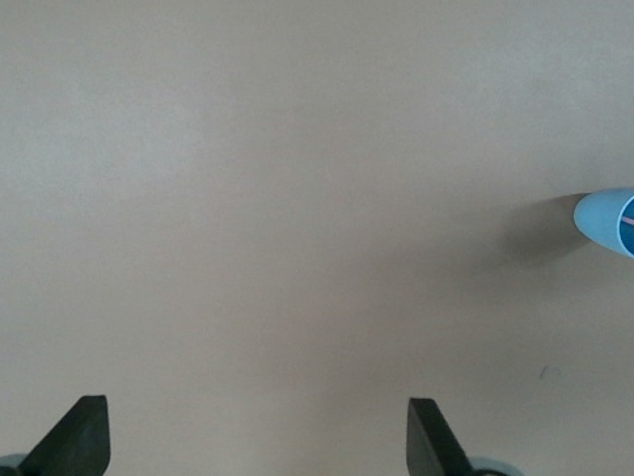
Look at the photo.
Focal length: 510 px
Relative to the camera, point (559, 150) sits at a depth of 0.632 m.
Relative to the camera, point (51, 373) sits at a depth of 0.638 m.
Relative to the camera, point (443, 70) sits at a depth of 0.609 m.
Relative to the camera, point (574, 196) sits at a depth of 0.643 m.
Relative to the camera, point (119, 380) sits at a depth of 0.645 m.
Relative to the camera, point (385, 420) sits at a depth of 0.675 m.
